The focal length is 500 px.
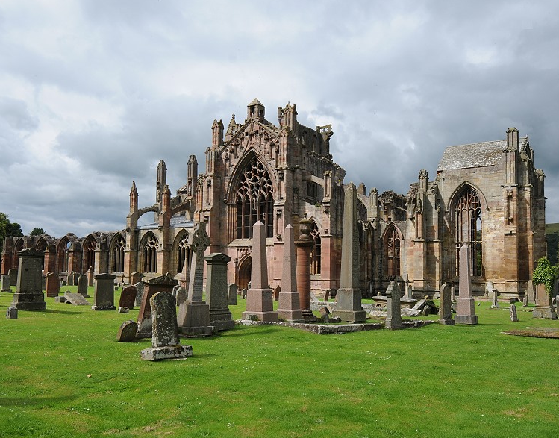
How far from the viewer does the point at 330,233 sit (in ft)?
111

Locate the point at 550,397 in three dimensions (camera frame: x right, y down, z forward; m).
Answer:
(4.20, 2.76, 7.78)

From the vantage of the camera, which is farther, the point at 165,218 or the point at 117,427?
the point at 165,218

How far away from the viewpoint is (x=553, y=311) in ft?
68.9

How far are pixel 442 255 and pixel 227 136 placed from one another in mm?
19765

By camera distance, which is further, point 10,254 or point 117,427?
point 10,254

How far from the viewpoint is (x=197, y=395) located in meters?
7.31

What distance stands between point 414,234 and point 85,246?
34.9 metres

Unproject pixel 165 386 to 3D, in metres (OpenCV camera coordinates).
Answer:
(-1.76, 2.58, 7.73)

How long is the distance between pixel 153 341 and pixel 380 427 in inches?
207

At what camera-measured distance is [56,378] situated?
8116 mm

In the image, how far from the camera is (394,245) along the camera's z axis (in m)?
41.6

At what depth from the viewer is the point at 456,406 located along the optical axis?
23.5ft

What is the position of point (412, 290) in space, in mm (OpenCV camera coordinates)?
(9399, 5068, 35543)

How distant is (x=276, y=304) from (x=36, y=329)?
1469cm

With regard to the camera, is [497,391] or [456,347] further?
[456,347]

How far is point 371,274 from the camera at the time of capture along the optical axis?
39165mm

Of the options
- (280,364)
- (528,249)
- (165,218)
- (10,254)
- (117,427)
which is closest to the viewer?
(117,427)

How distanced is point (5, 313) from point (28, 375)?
1052 centimetres

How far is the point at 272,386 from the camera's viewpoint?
7.93 metres

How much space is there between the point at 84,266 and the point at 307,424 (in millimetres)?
51831

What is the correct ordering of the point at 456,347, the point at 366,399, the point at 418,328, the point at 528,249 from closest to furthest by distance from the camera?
the point at 366,399 → the point at 456,347 → the point at 418,328 → the point at 528,249

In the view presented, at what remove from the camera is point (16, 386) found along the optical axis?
7.56 meters
